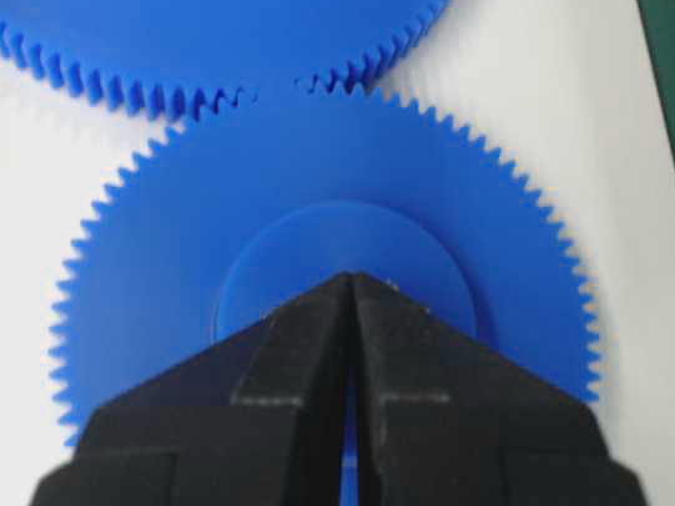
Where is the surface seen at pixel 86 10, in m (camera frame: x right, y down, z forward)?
(-0.055, -0.053, 0.181)

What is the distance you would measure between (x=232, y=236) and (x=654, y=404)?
0.110 m

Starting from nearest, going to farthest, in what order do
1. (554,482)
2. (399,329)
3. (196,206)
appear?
(554,482) → (399,329) → (196,206)

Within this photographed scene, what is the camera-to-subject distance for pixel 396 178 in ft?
0.583

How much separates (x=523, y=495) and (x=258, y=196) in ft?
0.377

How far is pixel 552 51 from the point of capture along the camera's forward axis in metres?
0.213

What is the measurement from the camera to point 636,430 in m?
0.194

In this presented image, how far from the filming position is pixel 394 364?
9.8cm

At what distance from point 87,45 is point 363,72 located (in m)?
0.061

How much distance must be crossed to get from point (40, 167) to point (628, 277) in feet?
0.485

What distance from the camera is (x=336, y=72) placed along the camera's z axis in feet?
0.604

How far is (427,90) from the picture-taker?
0.209 m

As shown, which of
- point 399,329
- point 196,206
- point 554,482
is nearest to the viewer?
point 554,482

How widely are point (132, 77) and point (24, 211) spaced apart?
47mm

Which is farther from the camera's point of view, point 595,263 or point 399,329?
point 595,263

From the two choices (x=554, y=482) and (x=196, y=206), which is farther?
(x=196, y=206)

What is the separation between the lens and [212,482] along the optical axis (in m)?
0.071

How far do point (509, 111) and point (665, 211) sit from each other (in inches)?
1.86

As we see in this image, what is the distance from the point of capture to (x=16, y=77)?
20.4 cm

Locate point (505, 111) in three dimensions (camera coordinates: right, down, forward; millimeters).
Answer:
(43, -37, 209)

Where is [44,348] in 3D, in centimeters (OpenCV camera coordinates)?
(-6.8, 2.2, 19.0)

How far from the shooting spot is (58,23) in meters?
0.179
